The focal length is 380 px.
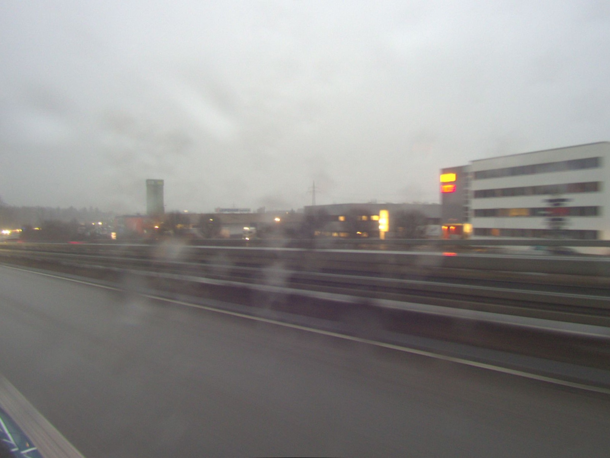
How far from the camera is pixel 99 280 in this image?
12149 millimetres

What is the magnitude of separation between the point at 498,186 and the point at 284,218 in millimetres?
42519

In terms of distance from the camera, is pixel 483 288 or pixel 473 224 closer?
pixel 483 288

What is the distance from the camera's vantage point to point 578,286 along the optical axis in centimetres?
509

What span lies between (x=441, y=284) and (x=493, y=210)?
221 ft

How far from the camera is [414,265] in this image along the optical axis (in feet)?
20.0

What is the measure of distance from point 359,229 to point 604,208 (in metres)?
33.4

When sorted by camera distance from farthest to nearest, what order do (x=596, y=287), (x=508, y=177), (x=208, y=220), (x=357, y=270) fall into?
1. (x=208, y=220)
2. (x=508, y=177)
3. (x=357, y=270)
4. (x=596, y=287)

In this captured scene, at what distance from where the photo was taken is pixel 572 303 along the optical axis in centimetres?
454

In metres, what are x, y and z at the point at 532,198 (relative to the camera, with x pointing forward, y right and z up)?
(60.63, 35.94, 4.67)

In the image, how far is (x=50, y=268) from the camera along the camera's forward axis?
54.2 feet

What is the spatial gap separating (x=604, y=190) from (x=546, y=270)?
2416 inches

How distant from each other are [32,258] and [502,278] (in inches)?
826

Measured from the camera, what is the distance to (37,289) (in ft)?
35.0

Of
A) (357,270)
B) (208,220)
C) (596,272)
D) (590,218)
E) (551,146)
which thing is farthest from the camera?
(208,220)

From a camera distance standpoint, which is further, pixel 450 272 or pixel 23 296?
pixel 23 296

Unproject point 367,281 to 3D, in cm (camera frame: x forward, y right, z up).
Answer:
(633, 103, -85)

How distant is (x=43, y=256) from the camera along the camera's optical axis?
58.5 feet

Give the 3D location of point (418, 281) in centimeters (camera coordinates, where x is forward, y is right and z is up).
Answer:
(610, 181, -82)

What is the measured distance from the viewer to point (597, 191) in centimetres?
5363

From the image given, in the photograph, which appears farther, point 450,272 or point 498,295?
point 450,272

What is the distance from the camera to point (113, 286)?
1115 centimetres

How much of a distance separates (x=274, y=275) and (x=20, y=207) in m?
56.3
